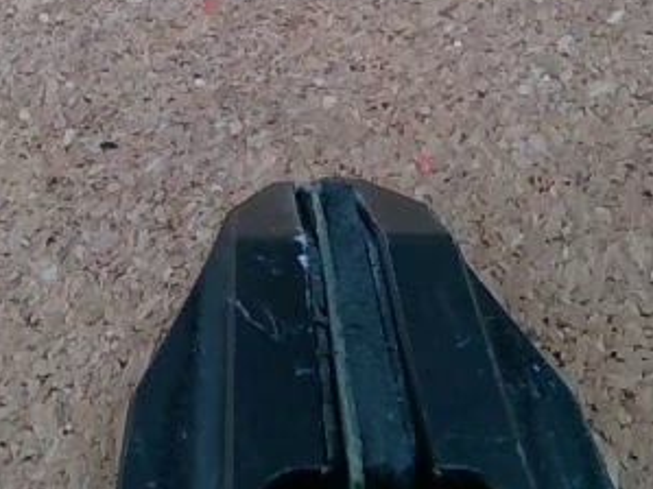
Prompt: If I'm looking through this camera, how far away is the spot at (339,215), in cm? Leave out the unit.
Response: 9.1

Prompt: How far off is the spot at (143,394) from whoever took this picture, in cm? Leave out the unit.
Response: 7.3

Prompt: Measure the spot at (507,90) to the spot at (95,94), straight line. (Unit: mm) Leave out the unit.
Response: 59

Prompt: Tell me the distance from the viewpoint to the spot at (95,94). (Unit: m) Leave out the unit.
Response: 0.124

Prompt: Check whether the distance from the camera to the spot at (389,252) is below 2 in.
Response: no

